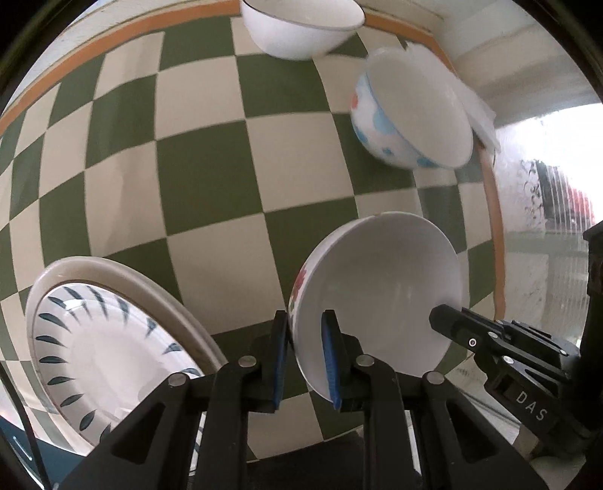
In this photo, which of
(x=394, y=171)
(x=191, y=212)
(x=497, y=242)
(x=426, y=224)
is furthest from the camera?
(x=497, y=242)

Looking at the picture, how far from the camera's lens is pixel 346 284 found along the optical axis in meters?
0.16

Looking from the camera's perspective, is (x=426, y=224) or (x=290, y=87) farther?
(x=290, y=87)

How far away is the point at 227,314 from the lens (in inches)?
7.72

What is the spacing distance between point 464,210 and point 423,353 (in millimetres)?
240

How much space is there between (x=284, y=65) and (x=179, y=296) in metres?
0.27

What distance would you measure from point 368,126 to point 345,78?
9.8 centimetres

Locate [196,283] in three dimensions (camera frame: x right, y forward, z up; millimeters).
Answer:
(-99, 186, -24)

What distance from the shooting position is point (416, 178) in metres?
0.25

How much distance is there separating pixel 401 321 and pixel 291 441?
209 mm

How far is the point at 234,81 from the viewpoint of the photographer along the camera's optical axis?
0.18 m

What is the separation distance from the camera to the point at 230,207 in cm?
19.2

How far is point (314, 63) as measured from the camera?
20.3 cm

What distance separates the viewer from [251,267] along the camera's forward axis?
0.20 metres

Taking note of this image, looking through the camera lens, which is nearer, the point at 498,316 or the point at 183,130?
the point at 183,130

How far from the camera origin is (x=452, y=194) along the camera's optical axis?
271mm

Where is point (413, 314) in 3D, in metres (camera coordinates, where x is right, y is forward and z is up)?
(0.080, 0.160, -0.045)
